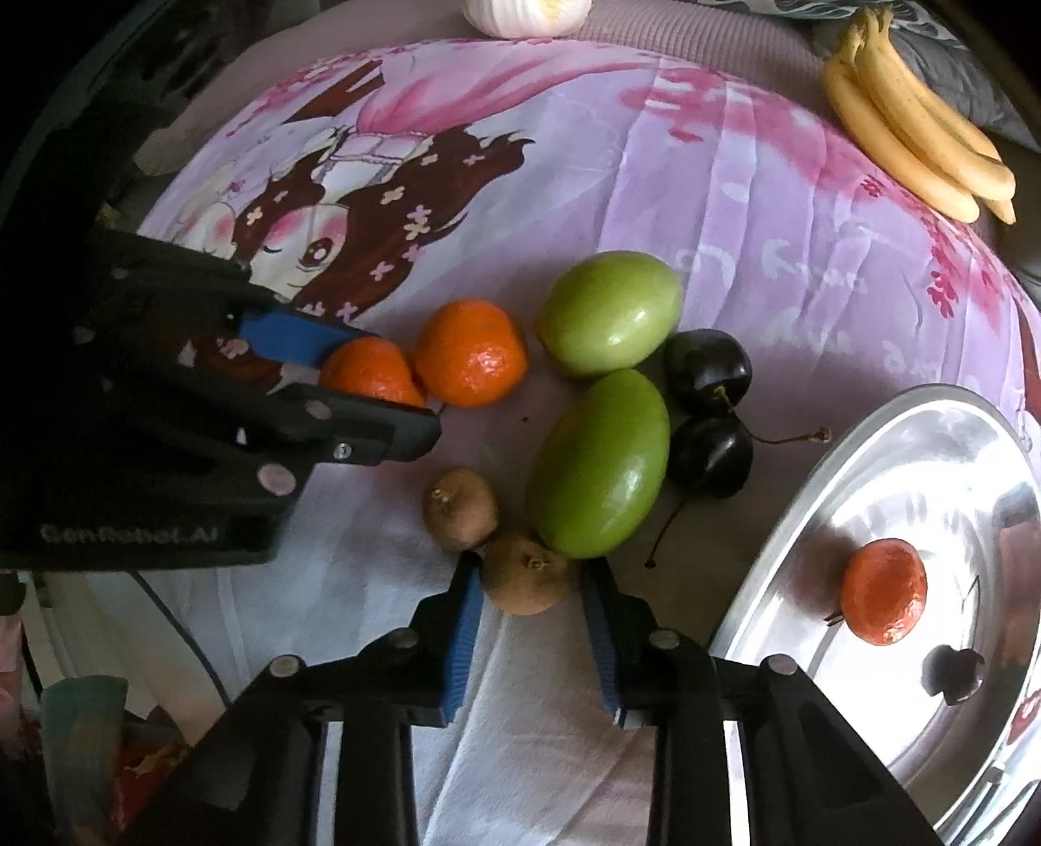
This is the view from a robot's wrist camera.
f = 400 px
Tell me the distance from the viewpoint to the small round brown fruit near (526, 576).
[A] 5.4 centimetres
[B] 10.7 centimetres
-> B
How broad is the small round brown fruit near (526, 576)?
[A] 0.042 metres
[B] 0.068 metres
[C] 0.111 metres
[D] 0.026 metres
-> D
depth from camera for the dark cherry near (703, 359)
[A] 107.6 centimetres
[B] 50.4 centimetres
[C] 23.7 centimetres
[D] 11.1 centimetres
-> D
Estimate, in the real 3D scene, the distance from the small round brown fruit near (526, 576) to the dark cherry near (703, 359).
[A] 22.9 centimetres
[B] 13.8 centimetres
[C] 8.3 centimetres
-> C
